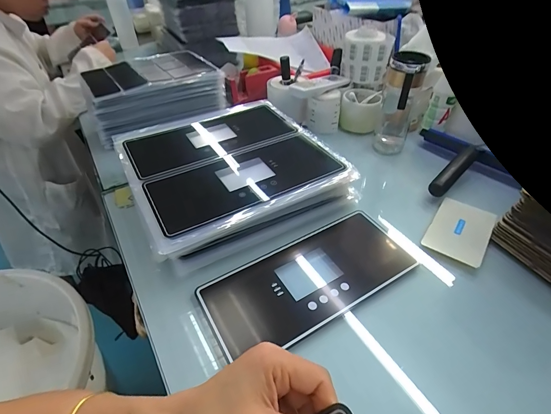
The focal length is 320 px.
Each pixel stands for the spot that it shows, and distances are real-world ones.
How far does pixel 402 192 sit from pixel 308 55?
48.2 cm

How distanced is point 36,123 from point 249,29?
71.2 centimetres

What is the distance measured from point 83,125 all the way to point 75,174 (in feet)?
0.472

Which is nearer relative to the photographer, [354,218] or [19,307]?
[19,307]

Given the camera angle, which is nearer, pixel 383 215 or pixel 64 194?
pixel 383 215

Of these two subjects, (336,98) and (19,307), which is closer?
(336,98)

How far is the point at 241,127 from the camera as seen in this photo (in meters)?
0.594

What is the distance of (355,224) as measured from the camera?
4.023 feet

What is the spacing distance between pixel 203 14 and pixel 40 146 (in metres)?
0.575

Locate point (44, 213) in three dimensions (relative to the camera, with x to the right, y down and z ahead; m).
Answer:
(-0.685, 0.019, 0.942)

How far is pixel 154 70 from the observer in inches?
28.35

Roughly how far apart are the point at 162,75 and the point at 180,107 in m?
0.077

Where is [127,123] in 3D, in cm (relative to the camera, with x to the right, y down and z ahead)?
(-30.2, -17.0, 64.7)

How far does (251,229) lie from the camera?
470 mm

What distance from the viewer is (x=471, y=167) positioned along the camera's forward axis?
585 mm

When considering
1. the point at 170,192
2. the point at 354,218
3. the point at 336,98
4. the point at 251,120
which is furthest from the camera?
the point at 354,218

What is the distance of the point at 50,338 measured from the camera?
824 mm

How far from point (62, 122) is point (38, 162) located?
0.143 m

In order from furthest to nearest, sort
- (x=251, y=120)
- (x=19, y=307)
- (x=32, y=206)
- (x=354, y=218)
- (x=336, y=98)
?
1. (x=354, y=218)
2. (x=32, y=206)
3. (x=19, y=307)
4. (x=336, y=98)
5. (x=251, y=120)

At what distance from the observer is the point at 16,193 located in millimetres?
917

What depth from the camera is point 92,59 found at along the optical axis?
818 mm

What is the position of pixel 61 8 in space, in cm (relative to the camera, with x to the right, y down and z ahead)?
(-145.7, -135.2, 216.7)

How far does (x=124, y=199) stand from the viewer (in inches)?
21.81
